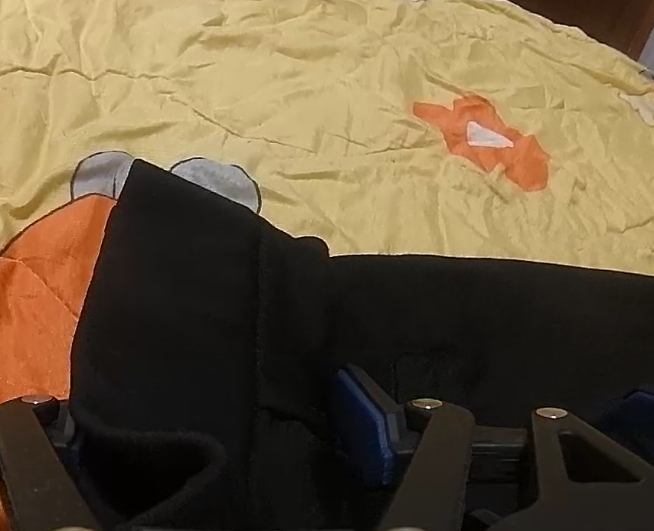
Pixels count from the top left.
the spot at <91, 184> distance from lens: 209 millimetres
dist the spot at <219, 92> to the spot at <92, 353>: 197 millimetres
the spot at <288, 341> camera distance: 156 millimetres
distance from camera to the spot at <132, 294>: 141 millimetres
